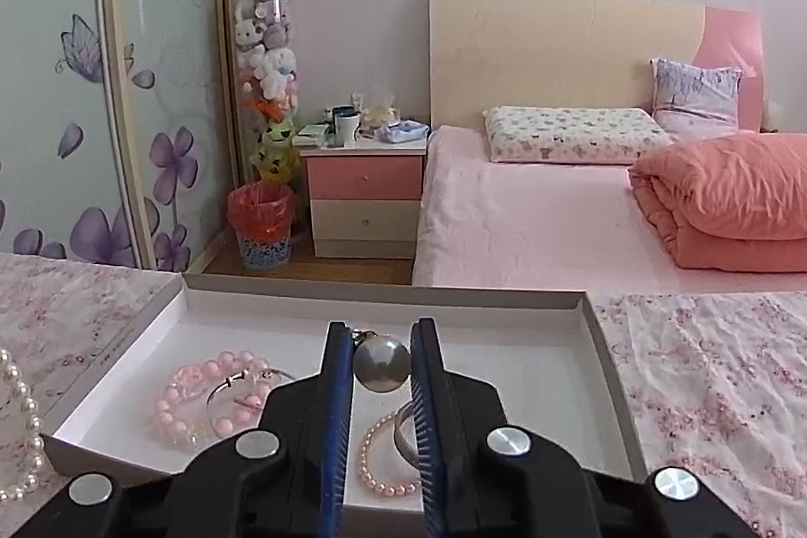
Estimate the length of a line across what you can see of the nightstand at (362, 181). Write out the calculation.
Actual size ≈ 46.1 cm
Edge pixels: (362, 138), (362, 257)
Apparent size = 257 - 138 = 119 px
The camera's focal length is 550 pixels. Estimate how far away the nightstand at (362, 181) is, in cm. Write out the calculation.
Depth = focal length * actual size / apparent size = 550 * 46.1 / 119 = 213.1 cm
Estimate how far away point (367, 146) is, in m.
2.02
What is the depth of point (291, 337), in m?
0.40
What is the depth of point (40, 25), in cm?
114.7
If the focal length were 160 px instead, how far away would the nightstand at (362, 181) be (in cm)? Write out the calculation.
Depth = focal length * actual size / apparent size = 160 * 46.1 / 119 = 62.0 cm
